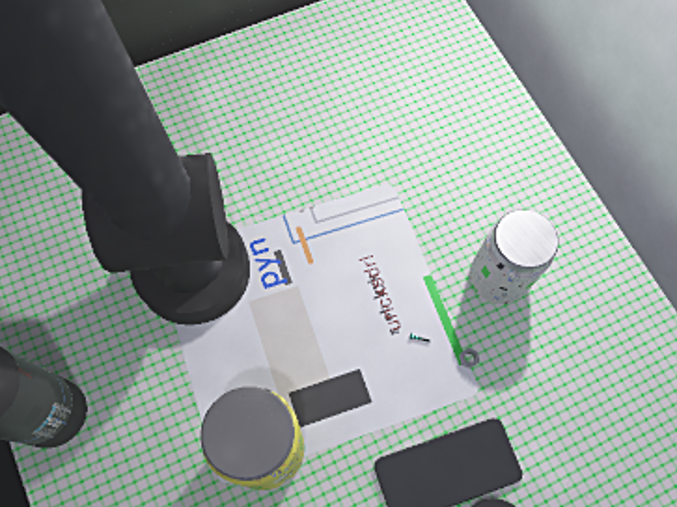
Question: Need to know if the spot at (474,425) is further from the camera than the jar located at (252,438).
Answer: Yep.

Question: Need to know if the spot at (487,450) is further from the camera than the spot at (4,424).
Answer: Yep.

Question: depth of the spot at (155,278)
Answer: About 674mm.

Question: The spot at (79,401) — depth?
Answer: About 630mm.

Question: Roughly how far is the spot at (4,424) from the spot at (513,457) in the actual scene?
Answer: About 495mm.

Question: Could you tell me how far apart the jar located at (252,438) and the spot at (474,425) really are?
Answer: About 266mm.

